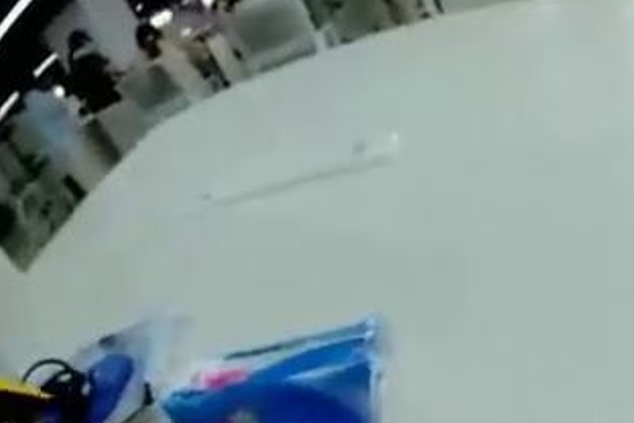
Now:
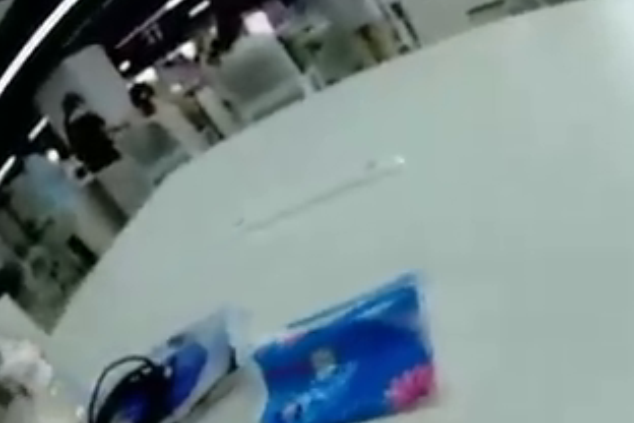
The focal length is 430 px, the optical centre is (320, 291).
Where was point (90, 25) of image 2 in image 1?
out of view
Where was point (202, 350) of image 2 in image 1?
[128, 363]
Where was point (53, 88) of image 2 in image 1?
[63, 24]
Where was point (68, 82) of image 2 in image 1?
[78, 19]
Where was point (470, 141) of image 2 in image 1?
[482, 136]
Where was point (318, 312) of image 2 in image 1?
[259, 346]
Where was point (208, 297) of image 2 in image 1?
[152, 290]
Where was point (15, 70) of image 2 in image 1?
[23, 6]
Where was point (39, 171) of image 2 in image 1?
[39, 109]
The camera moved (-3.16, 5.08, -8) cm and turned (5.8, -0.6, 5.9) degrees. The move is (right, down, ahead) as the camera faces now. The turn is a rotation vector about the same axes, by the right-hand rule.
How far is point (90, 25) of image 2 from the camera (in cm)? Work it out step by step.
Same point in image 1: out of view, so can't triangulate
Depth by eye ≈ 360.0 cm
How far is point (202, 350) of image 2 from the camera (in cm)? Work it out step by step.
Same point in image 1: (128, 363)
Lens distortion: too large to triangulate
Depth by eye ≈ 39.2 cm
